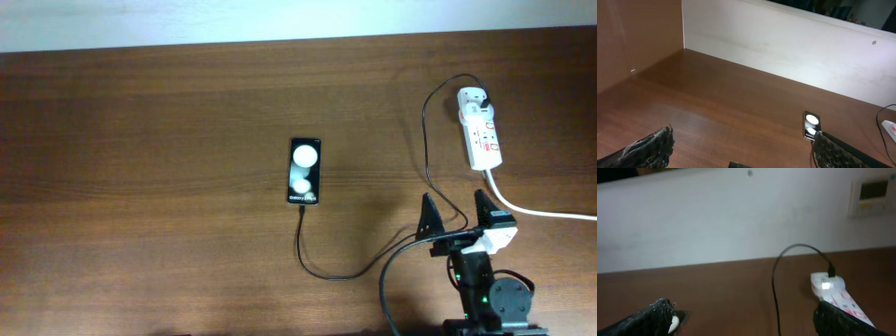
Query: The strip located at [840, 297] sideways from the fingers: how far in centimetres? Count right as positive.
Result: 22
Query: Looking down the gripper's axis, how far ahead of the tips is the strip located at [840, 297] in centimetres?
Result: 20
